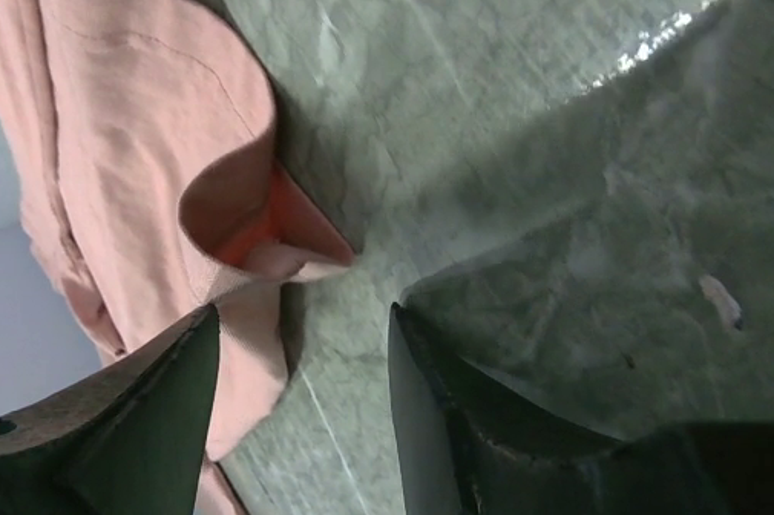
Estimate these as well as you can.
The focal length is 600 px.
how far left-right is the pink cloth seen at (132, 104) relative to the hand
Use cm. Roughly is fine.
left: 5 cm
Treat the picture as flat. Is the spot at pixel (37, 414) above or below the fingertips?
below
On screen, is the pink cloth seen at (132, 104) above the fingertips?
yes
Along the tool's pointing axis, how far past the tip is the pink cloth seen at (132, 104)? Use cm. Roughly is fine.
about 7 cm
